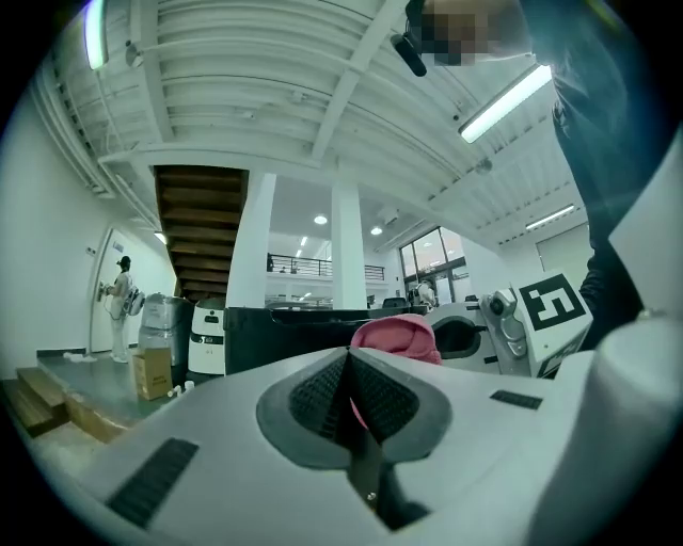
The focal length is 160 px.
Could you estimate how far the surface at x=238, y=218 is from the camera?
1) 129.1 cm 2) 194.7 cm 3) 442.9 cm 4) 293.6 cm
2
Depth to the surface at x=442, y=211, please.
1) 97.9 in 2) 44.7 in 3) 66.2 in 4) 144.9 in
1
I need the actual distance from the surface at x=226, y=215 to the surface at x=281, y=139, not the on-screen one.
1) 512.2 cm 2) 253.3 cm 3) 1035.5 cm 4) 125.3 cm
4
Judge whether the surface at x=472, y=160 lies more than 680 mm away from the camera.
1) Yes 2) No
1
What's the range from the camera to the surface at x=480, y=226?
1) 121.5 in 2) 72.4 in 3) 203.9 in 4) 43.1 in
1
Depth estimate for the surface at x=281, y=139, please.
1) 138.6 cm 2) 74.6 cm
1
